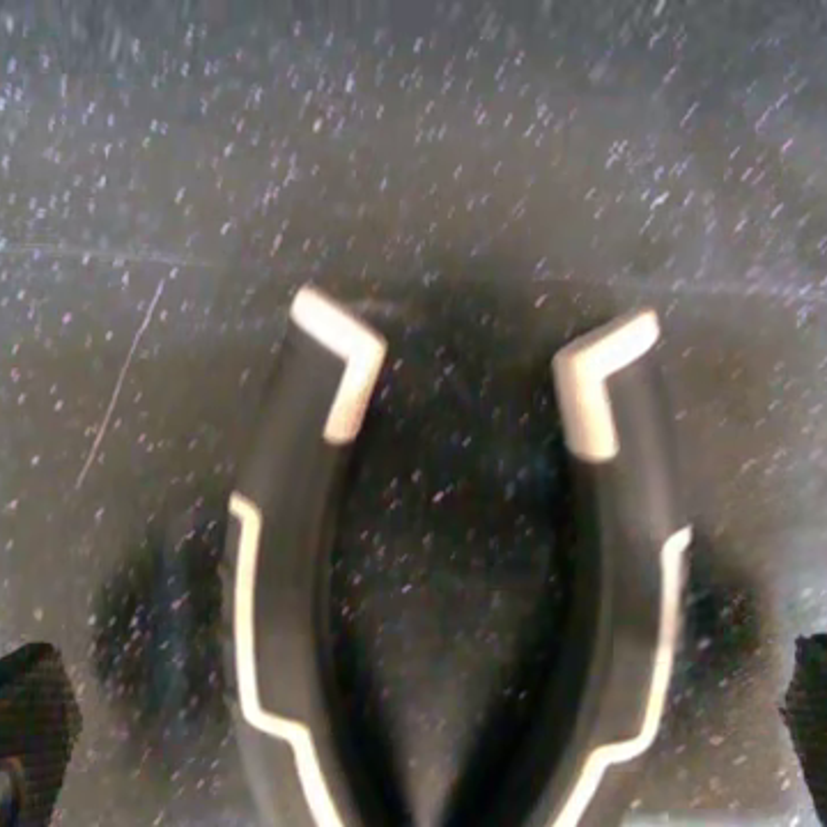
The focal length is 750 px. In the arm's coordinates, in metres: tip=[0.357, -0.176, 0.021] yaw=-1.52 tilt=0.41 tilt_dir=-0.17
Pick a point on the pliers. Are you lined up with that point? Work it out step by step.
Pliers: at (288, 552)
Where the gripper would land: (413, 665)
Error right in the picture ≈ -0.016 m
Error up in the picture ≈ 0.020 m
Picture right, in the arm's axes = (cos(yaw), sin(yaw)) = (cos(-1.52), sin(-1.52)) = (0.051, -0.999)
Picture up, in the arm's axes = (-sin(yaw), cos(yaw)) = (0.999, 0.051)
Move = error right × picture right + error up × picture up = -0.016 × (0.051, -0.999) + 0.020 × (0.999, 0.051) = (0.019, 0.017) m
New position = tip + move = (0.357, -0.176) + (0.019, 0.017) = (0.376, -0.159) m
Length of the move = √(0.019² + 0.017²) = 0.025 m
Lined up (within 0.02 m)? 0.025 ≥ 0.02, so no
